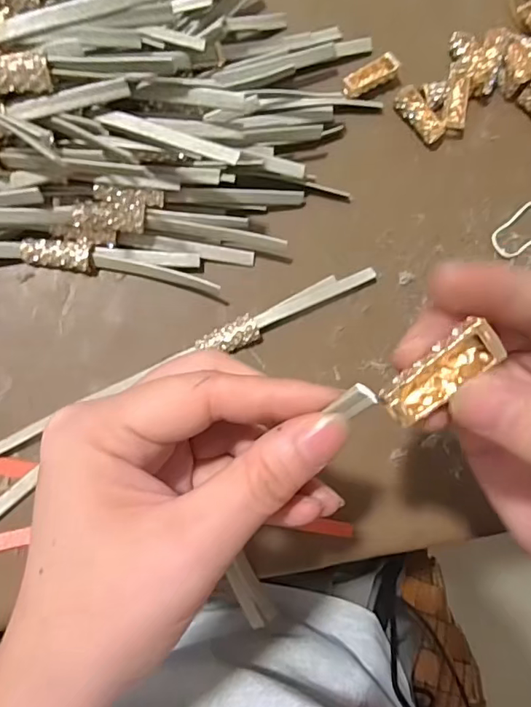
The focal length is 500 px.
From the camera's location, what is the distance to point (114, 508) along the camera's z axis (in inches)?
5.65

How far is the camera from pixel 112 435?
0.15m

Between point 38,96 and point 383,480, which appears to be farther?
point 383,480

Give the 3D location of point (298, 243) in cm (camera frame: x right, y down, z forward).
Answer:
(2.0, -6.5, 29.8)

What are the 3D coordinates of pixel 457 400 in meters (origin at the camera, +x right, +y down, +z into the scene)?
(0.053, 0.013, 0.138)

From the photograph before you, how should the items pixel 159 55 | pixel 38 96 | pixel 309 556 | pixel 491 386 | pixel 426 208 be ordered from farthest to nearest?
pixel 426 208 > pixel 309 556 > pixel 159 55 > pixel 38 96 > pixel 491 386

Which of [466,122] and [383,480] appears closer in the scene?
[383,480]

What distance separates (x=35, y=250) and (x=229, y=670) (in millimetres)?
281

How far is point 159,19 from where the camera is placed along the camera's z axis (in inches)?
9.84

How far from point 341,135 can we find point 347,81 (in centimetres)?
3.2

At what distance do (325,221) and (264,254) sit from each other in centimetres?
4.4

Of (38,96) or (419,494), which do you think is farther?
(419,494)

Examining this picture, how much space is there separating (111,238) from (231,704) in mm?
287

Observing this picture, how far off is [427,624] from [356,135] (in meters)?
0.52

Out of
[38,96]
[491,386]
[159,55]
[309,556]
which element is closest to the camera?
[491,386]

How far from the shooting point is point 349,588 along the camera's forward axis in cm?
43.0

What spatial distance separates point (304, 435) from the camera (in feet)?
0.50

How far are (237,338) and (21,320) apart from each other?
0.12 meters

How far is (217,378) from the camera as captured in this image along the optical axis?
0.15 meters

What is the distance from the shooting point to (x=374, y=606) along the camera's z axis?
0.44 m

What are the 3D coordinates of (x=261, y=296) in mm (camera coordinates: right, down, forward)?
(-2, -33, 292)

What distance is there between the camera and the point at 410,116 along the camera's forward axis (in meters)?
0.31

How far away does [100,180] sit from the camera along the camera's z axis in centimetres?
25.7
